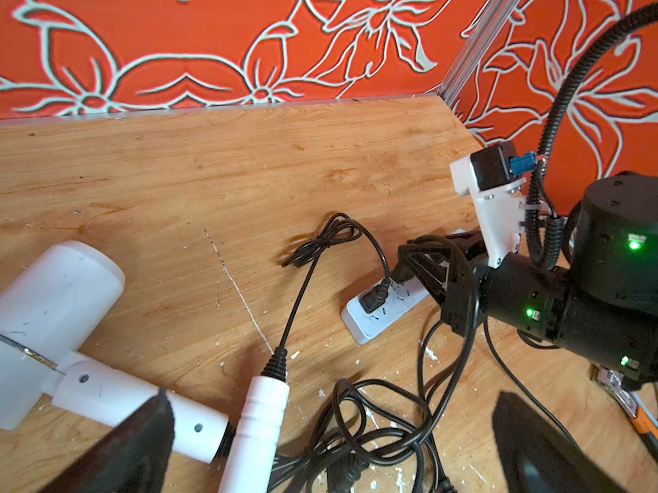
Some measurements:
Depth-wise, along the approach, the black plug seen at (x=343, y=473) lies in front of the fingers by 9.1 cm.
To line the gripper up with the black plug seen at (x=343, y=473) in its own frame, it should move 1.0 cm right and 20.4 cm down.
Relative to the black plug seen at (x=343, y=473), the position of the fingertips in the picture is higher.
